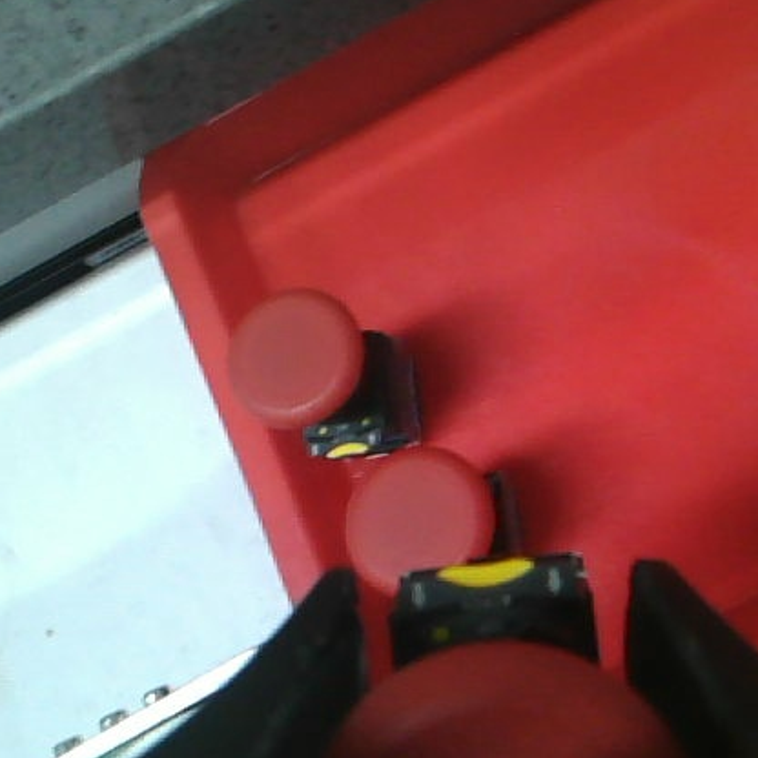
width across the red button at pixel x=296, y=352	37 mm
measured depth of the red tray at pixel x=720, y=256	298 mm
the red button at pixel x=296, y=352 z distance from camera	240 mm
